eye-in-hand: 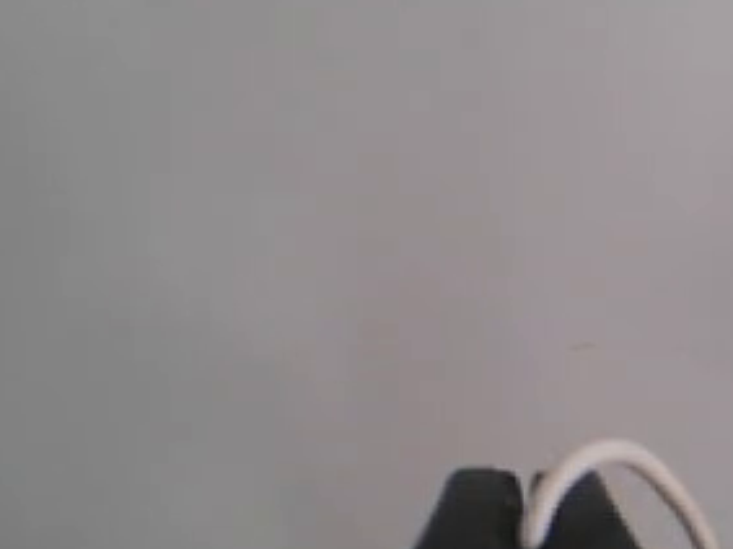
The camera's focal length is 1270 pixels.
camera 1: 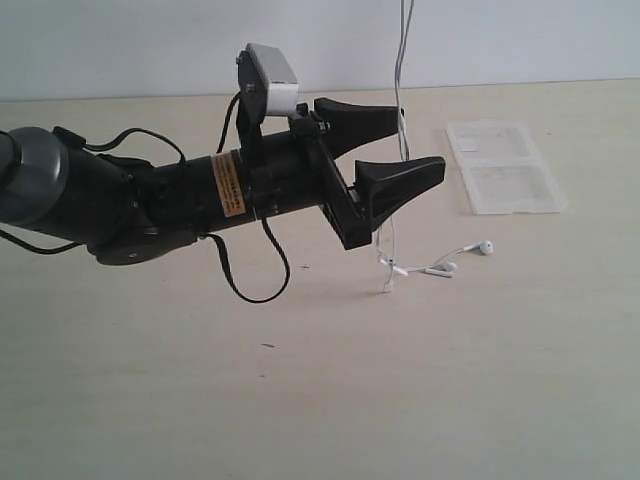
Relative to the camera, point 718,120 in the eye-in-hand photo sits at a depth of 53 cm.
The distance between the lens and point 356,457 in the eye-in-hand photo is 70 cm.
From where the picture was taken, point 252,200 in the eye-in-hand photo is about 70 cm away.
